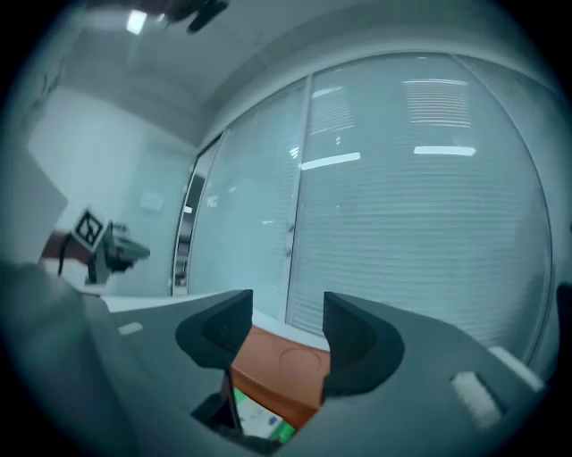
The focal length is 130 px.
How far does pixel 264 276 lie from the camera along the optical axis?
1.844 ft

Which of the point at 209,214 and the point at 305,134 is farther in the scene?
the point at 209,214

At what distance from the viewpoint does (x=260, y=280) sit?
570 mm

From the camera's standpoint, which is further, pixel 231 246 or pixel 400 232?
pixel 231 246

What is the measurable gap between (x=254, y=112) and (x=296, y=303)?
4.872 feet

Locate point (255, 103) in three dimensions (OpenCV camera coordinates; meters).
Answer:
(-0.295, -1.146, 0.992)

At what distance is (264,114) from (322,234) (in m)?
1.058

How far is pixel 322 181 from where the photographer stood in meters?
0.498

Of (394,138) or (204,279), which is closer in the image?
(394,138)

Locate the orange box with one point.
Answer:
(286,369)

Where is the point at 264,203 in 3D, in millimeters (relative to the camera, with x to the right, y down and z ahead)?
(-106, -108, 652)

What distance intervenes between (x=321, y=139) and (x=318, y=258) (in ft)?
1.665

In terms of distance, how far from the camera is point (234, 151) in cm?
100.2

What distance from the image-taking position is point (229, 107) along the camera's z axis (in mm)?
1461

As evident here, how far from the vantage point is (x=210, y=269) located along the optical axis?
83.3 centimetres

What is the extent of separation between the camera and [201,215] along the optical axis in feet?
3.564

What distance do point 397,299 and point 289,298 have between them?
36.4 cm

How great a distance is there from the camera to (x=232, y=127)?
3.919 ft

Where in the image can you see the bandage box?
(260,421)
